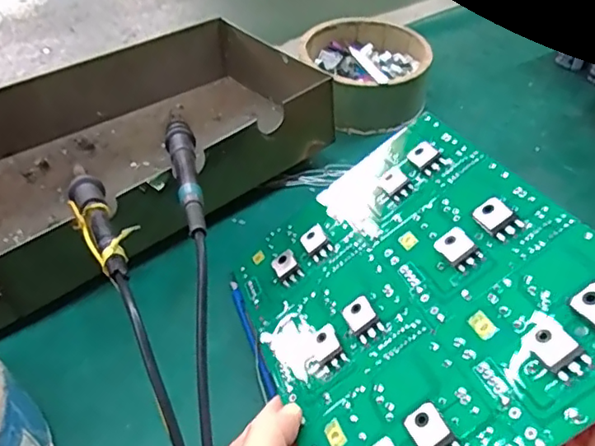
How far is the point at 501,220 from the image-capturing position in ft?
0.90

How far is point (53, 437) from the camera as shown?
30.5 cm

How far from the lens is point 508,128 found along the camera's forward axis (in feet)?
1.69

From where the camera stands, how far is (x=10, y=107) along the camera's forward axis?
0.43 meters

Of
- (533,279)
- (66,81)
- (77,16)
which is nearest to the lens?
(533,279)

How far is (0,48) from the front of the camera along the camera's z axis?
629 millimetres

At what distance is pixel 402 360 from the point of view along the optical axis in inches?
10.29

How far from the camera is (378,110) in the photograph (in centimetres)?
49.9

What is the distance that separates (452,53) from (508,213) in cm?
37.4

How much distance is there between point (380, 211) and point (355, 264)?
38 mm

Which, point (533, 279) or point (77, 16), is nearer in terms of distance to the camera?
point (533, 279)

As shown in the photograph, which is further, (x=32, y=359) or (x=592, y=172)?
(x=592, y=172)

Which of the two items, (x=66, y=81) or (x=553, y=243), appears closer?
(x=553, y=243)

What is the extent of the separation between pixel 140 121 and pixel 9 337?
0.23 m

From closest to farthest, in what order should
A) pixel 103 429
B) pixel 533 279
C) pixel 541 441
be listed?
1. pixel 541 441
2. pixel 533 279
3. pixel 103 429

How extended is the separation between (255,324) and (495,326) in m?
0.15

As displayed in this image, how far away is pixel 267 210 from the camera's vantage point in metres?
0.44

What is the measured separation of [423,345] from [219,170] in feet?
0.85

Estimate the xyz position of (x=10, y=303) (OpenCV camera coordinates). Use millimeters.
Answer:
(-176, 49, 342)

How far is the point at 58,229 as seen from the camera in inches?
12.84

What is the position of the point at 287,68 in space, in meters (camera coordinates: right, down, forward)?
(-0.009, -0.130, 0.468)

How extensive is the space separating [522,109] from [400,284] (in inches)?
13.18

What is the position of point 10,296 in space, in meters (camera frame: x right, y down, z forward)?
(-0.174, 0.045, 0.339)
